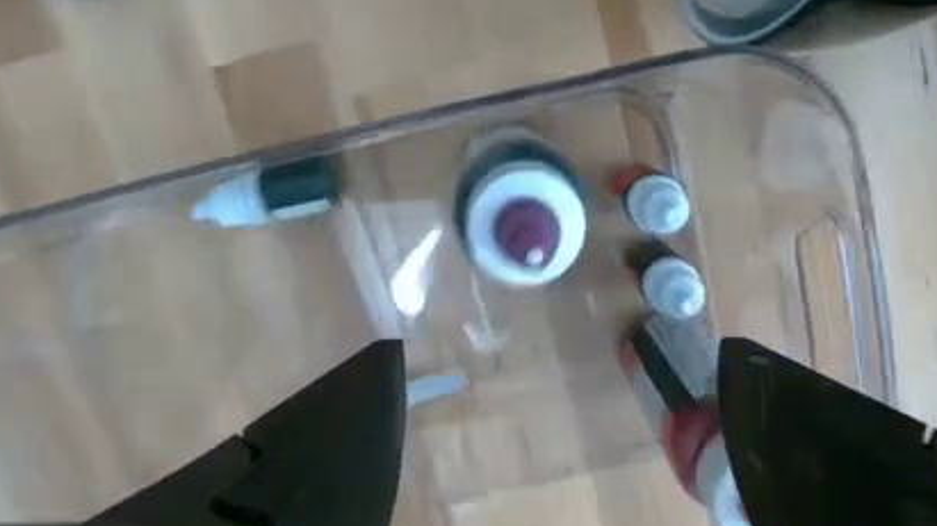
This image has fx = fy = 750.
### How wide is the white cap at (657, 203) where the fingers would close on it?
Around 21 millimeters.

